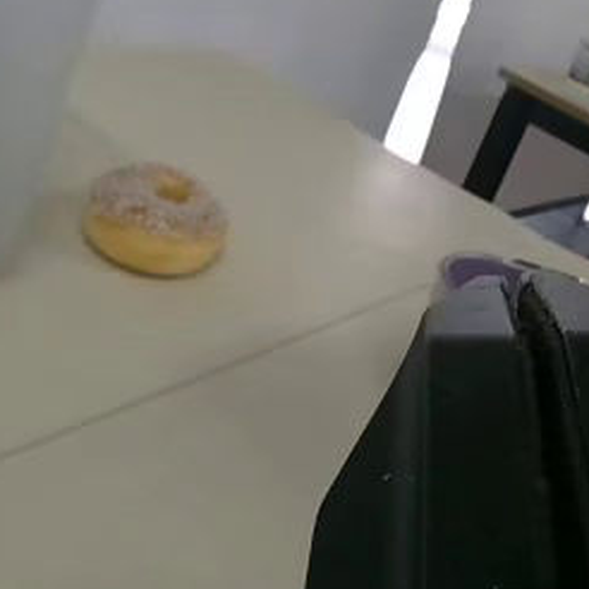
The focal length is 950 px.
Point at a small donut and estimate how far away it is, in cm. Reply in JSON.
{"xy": [152, 221], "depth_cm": 48.8}
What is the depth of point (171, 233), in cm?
49.3
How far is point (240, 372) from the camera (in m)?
0.447
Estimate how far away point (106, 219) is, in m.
0.485
